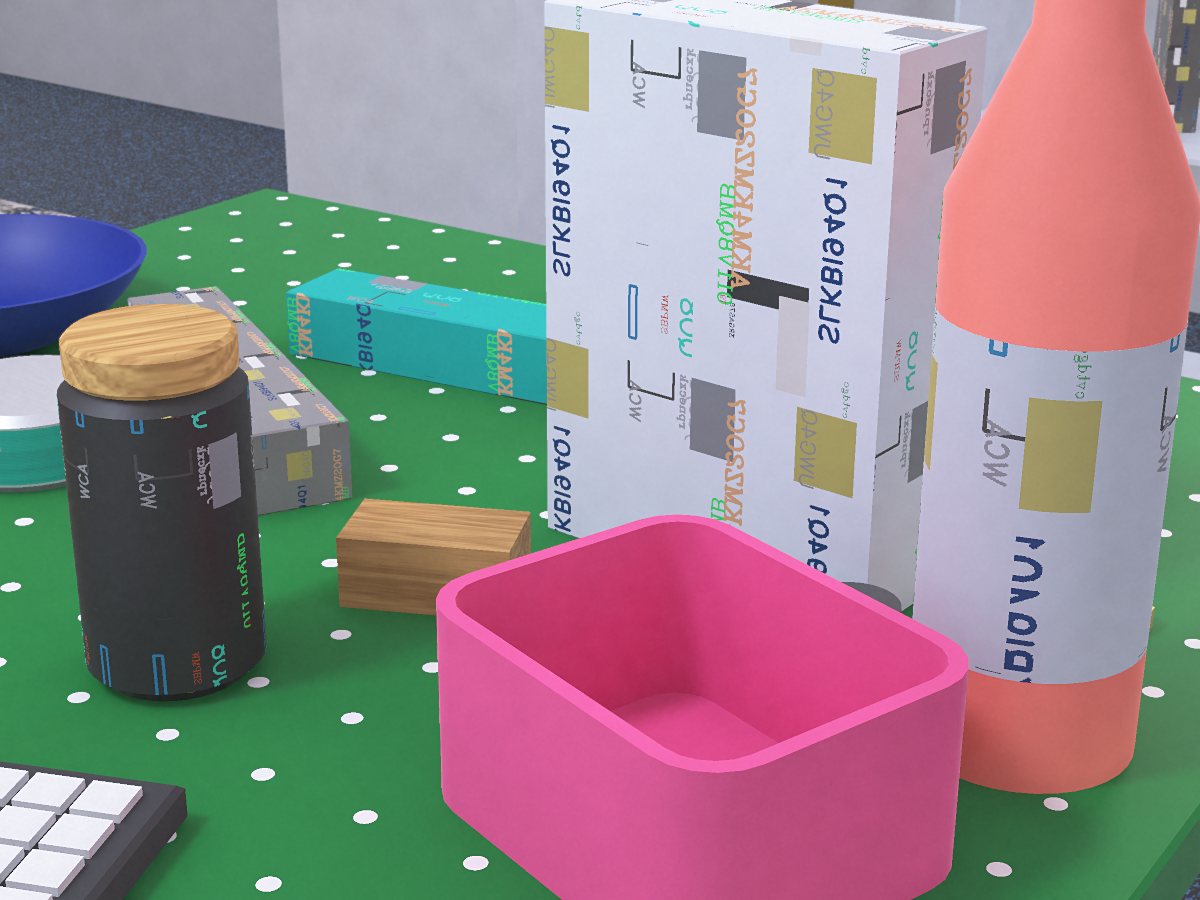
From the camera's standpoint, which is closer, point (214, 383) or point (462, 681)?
point (462, 681)

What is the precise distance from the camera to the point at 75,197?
4.160 m

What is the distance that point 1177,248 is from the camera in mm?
571

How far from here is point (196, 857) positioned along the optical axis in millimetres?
596

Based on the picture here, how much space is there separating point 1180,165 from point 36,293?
0.696m

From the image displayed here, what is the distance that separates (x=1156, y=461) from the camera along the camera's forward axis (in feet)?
1.964

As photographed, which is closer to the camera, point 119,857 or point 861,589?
point 119,857

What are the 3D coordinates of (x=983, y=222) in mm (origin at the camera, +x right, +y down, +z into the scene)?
(112, -66, 574)

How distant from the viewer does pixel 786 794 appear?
1.729 feet

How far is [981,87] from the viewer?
0.694 meters

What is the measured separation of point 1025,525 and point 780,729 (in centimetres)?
11.2

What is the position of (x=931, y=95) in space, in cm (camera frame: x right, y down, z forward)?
(11.2, -12.0, 66.7)

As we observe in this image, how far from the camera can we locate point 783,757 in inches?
20.53

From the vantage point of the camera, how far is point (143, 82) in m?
4.990

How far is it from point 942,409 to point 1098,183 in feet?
0.287

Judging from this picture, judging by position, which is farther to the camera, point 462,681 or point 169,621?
point 169,621

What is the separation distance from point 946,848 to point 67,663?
0.322 meters
